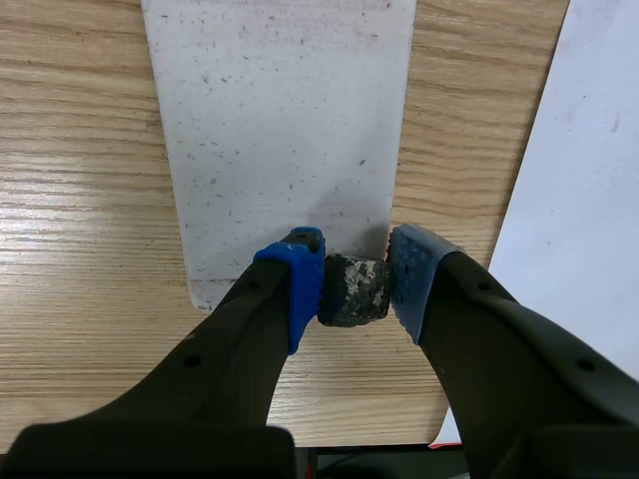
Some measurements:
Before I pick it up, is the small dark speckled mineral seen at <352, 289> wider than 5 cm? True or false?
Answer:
False
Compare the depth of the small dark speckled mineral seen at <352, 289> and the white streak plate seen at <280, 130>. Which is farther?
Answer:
The small dark speckled mineral
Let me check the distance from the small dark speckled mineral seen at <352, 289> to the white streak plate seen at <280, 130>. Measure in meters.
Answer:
0.055 m
